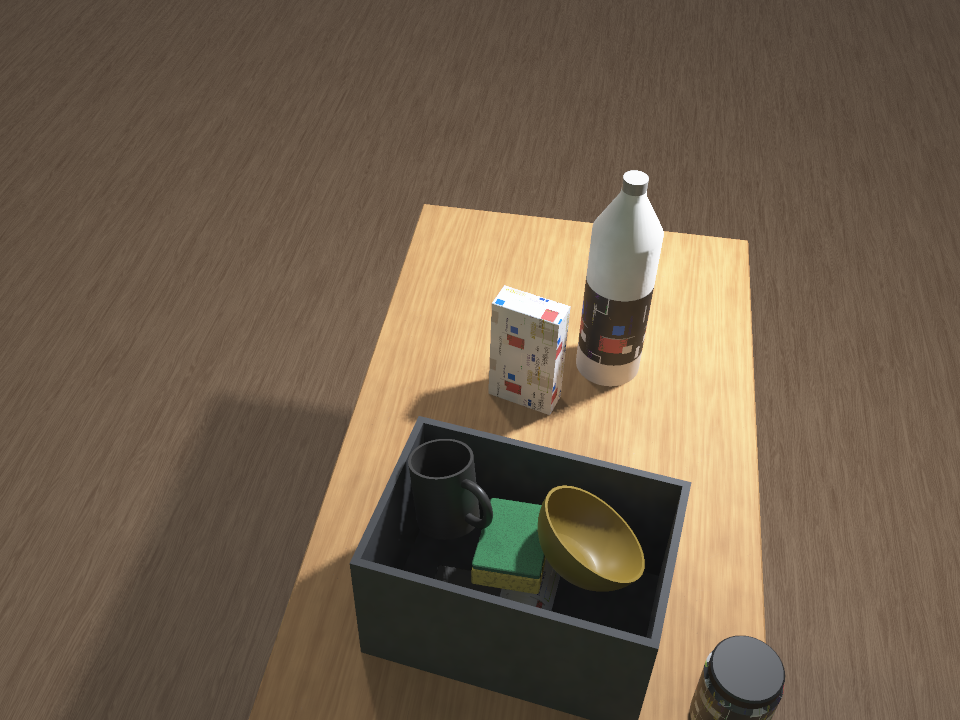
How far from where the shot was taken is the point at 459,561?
1169 millimetres

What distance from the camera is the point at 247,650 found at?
1926 mm

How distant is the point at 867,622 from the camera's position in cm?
199.4

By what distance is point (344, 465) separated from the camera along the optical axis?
4.168 feet

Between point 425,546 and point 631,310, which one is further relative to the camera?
point 631,310

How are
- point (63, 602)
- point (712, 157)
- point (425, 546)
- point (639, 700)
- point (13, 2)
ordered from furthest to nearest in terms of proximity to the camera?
point (13, 2)
point (712, 157)
point (63, 602)
point (425, 546)
point (639, 700)

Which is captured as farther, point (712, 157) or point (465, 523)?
point (712, 157)

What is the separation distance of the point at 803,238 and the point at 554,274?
5.133ft

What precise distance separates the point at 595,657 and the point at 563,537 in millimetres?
137

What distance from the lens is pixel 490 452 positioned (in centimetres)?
109.8

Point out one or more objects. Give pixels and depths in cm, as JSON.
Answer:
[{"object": "mug", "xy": [448, 495], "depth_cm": 102.4}, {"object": "bowl", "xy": [588, 541], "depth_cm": 105.6}]

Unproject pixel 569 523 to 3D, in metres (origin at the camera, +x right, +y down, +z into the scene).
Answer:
(0.094, 0.171, 1.055)

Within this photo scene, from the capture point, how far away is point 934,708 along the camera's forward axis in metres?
1.869

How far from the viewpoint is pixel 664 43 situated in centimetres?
366.8

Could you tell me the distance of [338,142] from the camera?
10.394ft

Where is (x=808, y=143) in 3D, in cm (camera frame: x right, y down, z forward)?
(104.9, -69.1, 321.6)

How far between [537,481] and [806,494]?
1.299 metres

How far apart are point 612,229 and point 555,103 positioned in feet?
7.409
